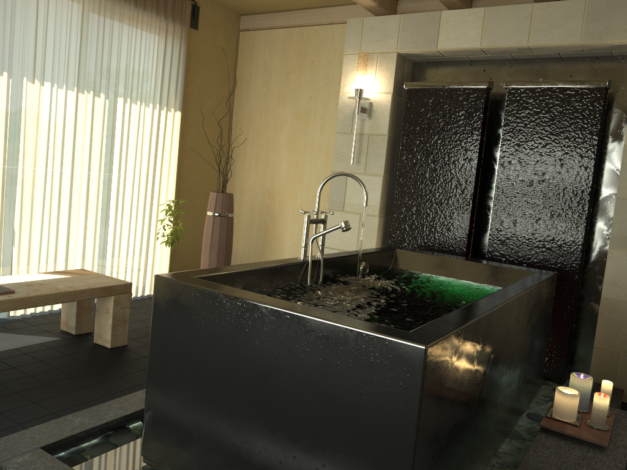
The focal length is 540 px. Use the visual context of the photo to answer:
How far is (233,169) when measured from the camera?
17.6ft

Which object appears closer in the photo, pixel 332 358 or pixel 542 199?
pixel 332 358

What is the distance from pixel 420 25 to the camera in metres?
3.93

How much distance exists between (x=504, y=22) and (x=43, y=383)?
138 inches

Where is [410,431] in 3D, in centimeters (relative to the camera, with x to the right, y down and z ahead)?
(26, 55, 147)

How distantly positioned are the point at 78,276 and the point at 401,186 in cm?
231

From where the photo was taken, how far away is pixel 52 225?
12.7ft

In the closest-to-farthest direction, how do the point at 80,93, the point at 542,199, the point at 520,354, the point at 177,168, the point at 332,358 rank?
the point at 332,358 → the point at 520,354 → the point at 542,199 → the point at 80,93 → the point at 177,168

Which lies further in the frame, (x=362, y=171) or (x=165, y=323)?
(x=362, y=171)

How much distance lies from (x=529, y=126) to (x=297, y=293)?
2076mm

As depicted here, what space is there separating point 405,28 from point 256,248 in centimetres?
240

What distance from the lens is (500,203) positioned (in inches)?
145

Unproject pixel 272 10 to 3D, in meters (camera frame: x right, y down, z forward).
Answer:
(-0.38, -2.00, 5.02)

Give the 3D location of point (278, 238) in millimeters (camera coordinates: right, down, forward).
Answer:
(-329, 109, 5070)

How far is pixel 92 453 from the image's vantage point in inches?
83.2

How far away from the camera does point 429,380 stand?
1492 mm

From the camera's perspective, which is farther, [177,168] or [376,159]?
[177,168]

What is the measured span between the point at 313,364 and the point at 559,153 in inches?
101

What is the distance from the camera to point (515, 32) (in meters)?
3.58

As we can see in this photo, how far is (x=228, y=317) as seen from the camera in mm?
1817

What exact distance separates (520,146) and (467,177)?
40cm

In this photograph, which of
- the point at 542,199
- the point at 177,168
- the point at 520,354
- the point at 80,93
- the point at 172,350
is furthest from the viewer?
the point at 177,168

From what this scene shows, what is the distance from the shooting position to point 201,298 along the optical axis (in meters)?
1.88
